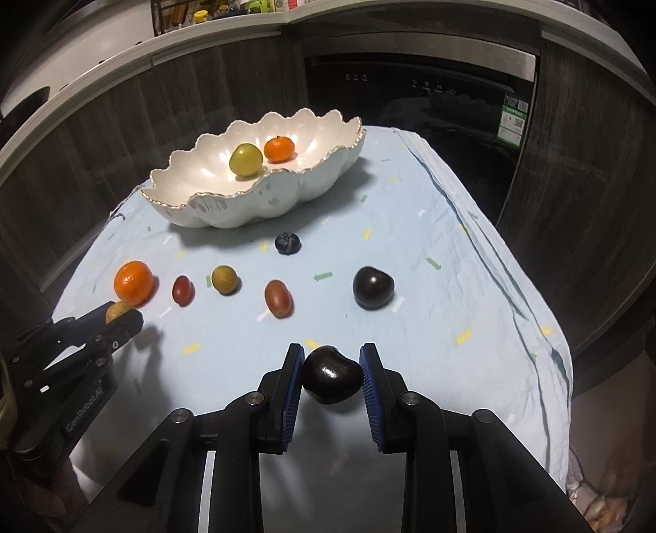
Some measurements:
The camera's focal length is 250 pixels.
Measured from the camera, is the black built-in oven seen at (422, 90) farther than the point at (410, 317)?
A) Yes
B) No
A
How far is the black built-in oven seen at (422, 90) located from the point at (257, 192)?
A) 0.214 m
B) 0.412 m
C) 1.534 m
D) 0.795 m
B
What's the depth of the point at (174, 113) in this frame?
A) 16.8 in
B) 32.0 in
A
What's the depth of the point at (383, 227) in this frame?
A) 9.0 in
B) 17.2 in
A
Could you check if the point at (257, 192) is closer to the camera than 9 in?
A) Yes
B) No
A
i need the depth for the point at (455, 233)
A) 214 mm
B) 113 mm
A
